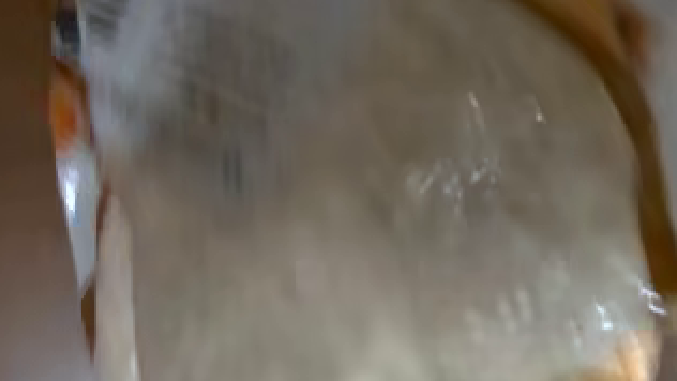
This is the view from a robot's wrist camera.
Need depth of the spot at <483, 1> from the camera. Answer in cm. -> around 6.6 cm
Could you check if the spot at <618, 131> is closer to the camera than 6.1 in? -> yep
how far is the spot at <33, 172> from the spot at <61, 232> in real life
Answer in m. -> around 0.012 m
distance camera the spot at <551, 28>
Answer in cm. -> around 6.6 cm
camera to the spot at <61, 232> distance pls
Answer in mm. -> around 139 mm
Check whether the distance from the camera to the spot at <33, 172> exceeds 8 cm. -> yep
